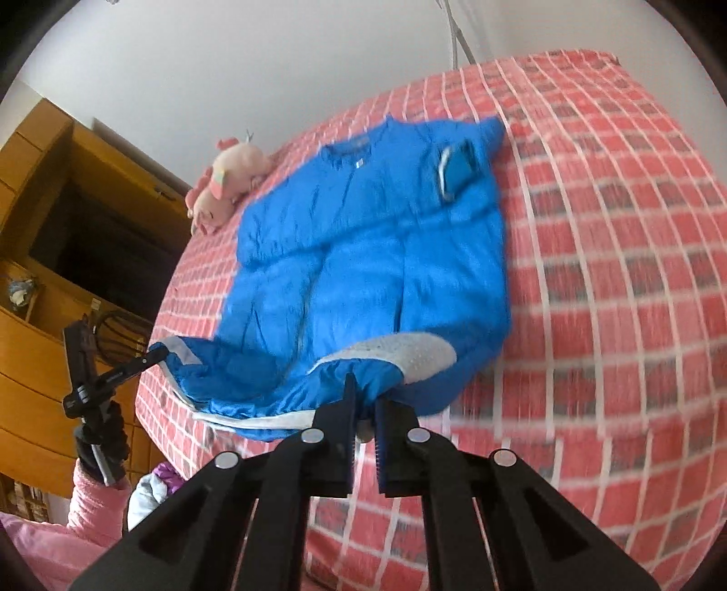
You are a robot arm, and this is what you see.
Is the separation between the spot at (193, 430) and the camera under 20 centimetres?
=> no
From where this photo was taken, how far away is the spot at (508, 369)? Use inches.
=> 8.1 inches
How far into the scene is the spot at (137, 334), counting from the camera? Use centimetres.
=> 143.6 centimetres
